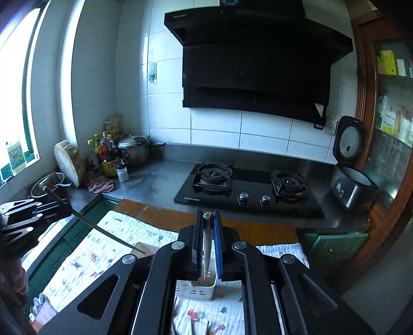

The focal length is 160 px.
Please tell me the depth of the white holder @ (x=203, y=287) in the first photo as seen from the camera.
27.3 centimeters

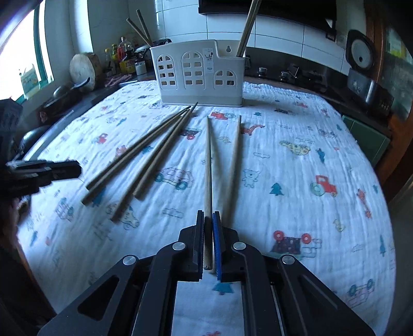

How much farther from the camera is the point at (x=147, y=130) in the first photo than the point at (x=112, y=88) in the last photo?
44.3 centimeters

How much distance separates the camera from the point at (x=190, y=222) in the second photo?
14.4 centimeters

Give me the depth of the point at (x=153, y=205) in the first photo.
67.1 centimeters

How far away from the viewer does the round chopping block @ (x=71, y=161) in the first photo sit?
63.0 centimeters

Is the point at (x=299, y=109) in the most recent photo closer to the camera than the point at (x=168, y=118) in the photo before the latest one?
yes

